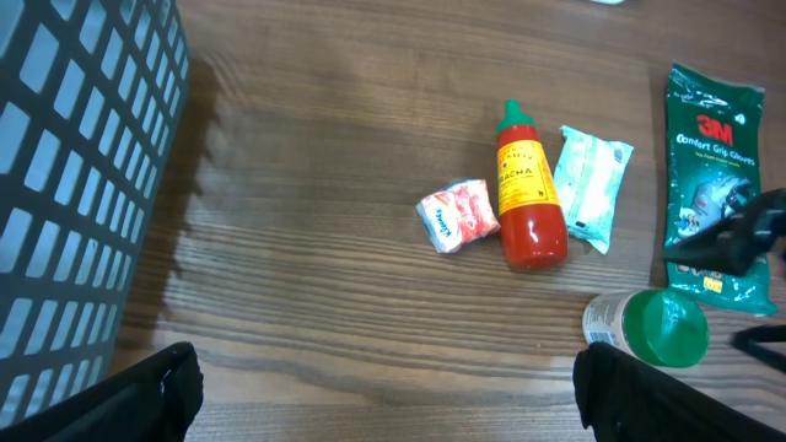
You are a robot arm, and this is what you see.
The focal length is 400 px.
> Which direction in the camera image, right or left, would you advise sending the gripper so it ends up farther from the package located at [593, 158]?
left
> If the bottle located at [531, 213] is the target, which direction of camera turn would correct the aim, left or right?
right
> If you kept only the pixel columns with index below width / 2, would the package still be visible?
no
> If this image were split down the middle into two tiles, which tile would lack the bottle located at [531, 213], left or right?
left
